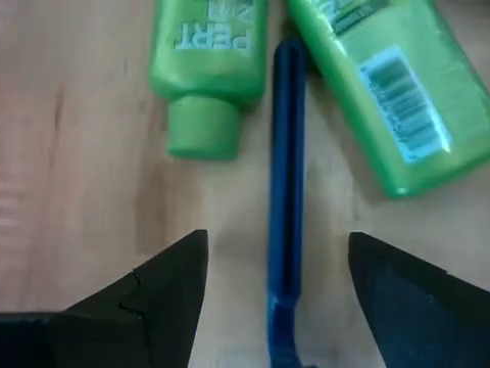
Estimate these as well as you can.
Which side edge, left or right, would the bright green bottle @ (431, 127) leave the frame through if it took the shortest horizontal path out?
right
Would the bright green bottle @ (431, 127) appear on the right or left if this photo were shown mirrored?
left
